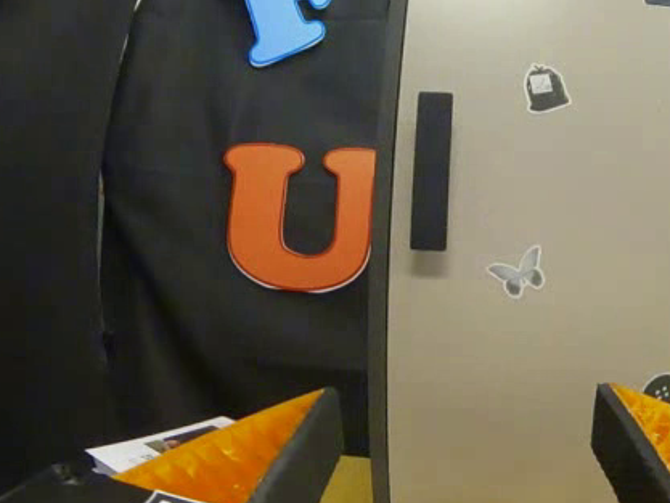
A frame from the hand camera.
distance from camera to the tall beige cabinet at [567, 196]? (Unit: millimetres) 404 millimetres
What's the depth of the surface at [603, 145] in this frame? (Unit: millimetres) 393 millimetres
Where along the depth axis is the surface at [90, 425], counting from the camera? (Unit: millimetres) 896 millimetres
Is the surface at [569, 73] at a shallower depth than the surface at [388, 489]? yes
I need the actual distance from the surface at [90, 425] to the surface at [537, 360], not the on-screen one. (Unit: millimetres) 879 millimetres
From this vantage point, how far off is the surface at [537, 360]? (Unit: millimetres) 416 millimetres
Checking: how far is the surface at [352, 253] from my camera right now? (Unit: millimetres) 857 millimetres
